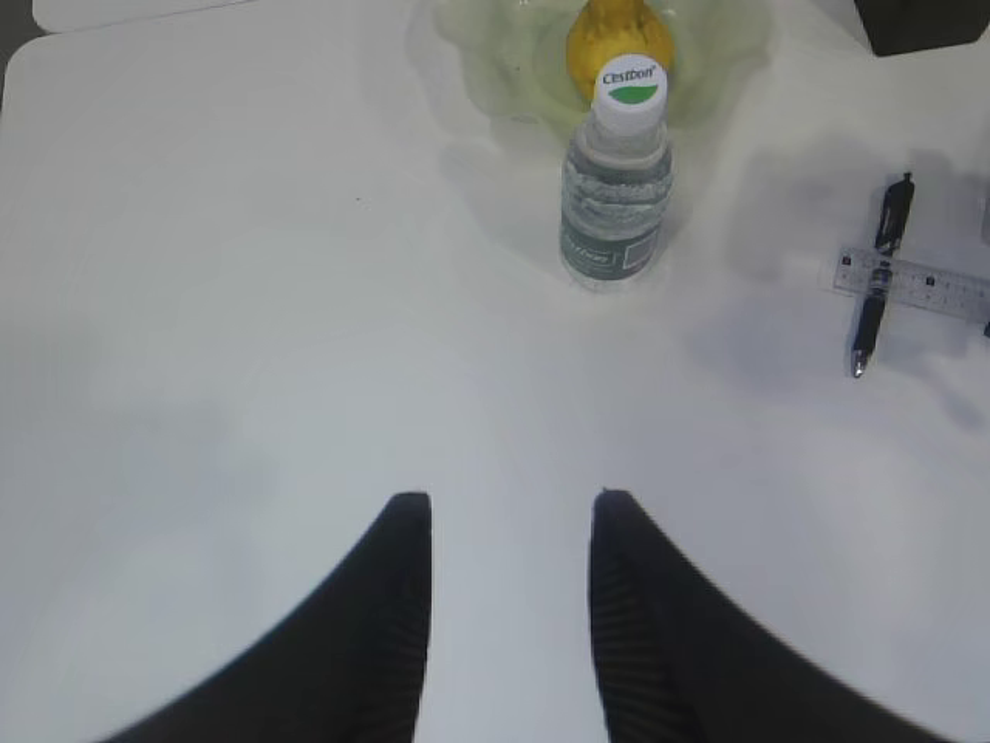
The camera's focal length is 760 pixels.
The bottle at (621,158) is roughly 5.6 cm across.
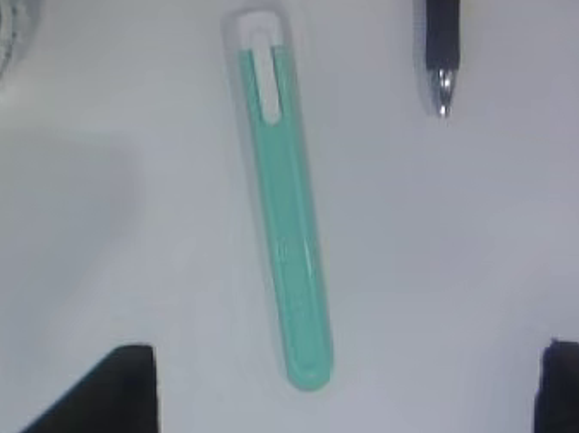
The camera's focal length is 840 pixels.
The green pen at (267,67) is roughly 1.6 cm across.
